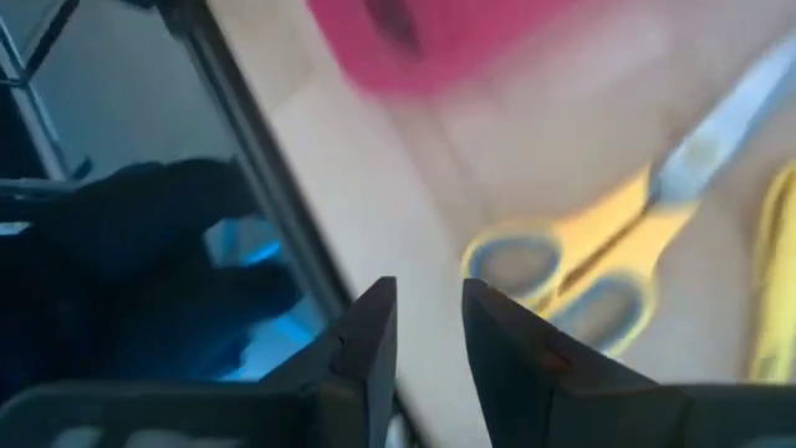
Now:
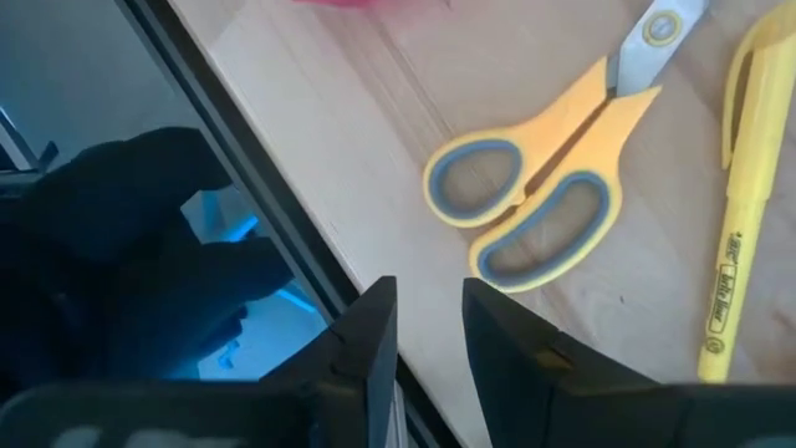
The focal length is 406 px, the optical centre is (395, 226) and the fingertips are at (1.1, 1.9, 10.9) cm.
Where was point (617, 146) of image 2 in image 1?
[654, 253]
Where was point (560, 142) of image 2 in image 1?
[599, 243]
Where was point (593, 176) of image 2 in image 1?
[629, 280]
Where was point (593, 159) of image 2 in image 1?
[629, 265]
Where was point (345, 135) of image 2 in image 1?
[390, 205]
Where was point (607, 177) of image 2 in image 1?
[642, 283]
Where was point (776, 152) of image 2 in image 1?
out of view
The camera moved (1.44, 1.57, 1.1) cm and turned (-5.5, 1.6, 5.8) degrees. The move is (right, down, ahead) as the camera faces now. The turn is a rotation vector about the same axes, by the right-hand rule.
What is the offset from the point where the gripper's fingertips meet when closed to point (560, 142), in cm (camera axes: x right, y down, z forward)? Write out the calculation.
Same point in image 1: (599, 243)
Lens distortion: small
Without the rotation = (599, 243) rotated by (5.5, -1.6, -5.8) degrees = (584, 184)
Disparity in y = 184 - 142 = 42 px
Pixels from centre = 184 - 226 = -42 px
Depth = (focal length * move down - pixels from centre * move ahead) / disparity = (406 * 1.57 - (-42) * 1.1) / 42 = (637.42 - (-46.2)) / 42 = 683.62 / 42 = 16.3 cm
Right of the camera = (x - centre x) * depth / focal length = (560 - 395) * 16.3 / 406 = 6.6 cm
Down from the camera = (y - centre y) * depth / focal length = (142 - 226) * 16.3 / 406 = -3.4 cm
From the fingertips = (right, down, depth) - fingertips = (6.6, -3.4, 16.3) - (1.1, 1.9, 10.9) = (5.5, -5.3, 5.4) cm
If I closed now, would that point be between the fingertips? no
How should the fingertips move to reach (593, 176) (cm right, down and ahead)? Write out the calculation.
Same point in image 1: (629, 280)
Lens distortion: small
Without the rotation = (629, 280) rotated by (5.5, -1.6, -5.8) degrees = (615, 217)
Disparity in y = 217 - 176 = 41 px
Pixels from centre = 217 - 226 = -9 px
Depth = (focal length * move down - pixels from centre * move ahead) / disparity = (406 * 1.57 - (-9) * 1.1) / 41 = (637.42 - (-9.9)) / 41 = 647.32 / 41 = 15.8 cm
Right of the camera = (x - centre x) * depth / focal length = (593 - 395) * 15.8 / 406 = 7.7 cm
Down from the camera = (y - centre y) * depth / focal length = (176 - 226) * 15.8 / 406 = -1.9 cm
From the fingertips = (right, down, depth) - fingertips = (7.7, -1.9, 15.8) - (1.1, 1.9, 10.9) = (6.6, -3.8, 4.9) cm
If I closed now, would that point be between the fingertips? no
